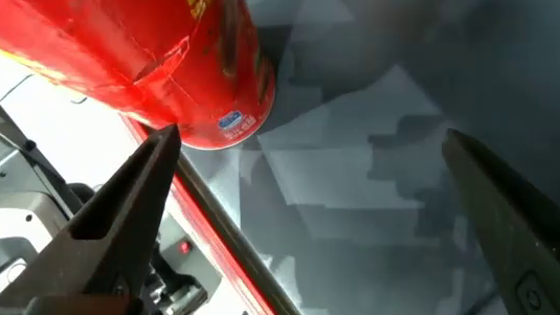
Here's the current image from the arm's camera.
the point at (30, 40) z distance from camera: 6.8 cm
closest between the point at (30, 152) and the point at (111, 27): The point at (111, 27)
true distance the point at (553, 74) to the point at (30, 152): 44.7 cm
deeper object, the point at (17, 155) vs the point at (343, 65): The point at (17, 155)
